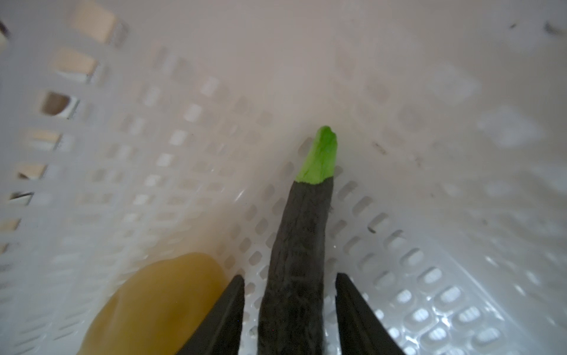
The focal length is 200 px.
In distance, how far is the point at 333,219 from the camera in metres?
0.10

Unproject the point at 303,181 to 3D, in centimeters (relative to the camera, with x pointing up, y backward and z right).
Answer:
(-0.4, -8.7, 0.6)

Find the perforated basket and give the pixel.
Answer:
[154, 123]

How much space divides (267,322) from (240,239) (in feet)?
0.15

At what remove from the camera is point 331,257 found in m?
0.10

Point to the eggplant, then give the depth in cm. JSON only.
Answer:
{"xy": [294, 261], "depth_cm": 8.0}

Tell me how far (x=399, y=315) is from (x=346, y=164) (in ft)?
0.23

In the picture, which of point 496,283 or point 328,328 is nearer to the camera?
point 496,283

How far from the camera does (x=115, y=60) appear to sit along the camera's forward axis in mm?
46

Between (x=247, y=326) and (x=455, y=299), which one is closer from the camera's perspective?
(x=455, y=299)

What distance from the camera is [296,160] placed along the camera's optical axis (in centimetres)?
10.3

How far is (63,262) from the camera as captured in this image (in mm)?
76

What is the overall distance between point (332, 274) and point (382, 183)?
50 millimetres

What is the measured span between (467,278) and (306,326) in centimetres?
6.9

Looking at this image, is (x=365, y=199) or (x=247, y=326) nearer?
(x=365, y=199)

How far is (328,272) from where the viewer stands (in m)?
0.10

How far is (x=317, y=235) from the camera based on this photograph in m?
0.08

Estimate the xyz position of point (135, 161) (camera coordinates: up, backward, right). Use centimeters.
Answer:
(0.4, -6.6, -5.2)

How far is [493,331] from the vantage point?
81 millimetres
